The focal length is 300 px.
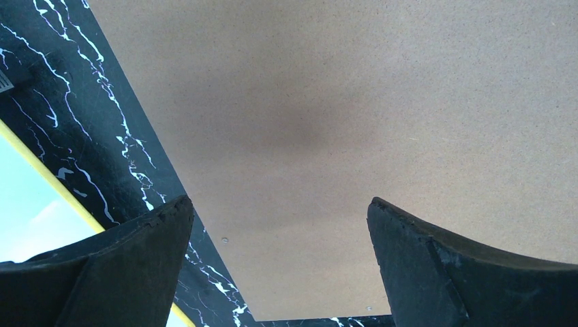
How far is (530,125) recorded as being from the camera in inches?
6.81

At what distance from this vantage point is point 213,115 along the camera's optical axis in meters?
0.191

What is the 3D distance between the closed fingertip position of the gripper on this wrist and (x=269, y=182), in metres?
0.066

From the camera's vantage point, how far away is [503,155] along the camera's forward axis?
0.607 ft

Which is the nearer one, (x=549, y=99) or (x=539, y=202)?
(x=549, y=99)

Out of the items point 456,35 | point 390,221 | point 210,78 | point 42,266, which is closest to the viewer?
point 42,266

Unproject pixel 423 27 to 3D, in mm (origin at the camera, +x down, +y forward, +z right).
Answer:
(-73, 152, 73)

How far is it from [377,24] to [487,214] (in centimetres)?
15.6

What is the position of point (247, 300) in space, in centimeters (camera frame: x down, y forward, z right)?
(13.4, 29.3, -3.6)

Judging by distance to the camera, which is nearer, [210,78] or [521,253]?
[210,78]

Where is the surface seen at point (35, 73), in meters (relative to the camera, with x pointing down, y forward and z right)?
(-0.060, 0.187, -0.160)

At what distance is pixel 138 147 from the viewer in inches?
8.26

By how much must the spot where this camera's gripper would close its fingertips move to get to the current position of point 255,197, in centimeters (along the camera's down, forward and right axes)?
(0.6, 7.4, -1.9)

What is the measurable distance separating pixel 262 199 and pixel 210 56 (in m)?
0.107

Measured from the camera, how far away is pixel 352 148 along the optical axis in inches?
7.61

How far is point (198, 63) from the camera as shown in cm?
17.4

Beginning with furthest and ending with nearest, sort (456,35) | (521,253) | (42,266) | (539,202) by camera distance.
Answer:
(521,253) > (539,202) > (456,35) > (42,266)

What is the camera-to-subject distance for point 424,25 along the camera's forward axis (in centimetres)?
15.2

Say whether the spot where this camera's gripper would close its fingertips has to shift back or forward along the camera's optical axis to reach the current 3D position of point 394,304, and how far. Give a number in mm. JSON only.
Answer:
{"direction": "back", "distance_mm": 34}

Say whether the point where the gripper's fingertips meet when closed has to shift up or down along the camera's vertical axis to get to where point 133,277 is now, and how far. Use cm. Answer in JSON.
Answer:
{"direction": "down", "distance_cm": 1.7}

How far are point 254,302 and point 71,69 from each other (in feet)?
0.817

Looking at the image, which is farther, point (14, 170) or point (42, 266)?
point (14, 170)

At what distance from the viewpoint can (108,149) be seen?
0.213 m

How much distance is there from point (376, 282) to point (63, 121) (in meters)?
0.278

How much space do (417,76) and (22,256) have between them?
0.902 ft

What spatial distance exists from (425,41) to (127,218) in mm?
254

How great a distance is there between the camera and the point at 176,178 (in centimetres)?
22.1
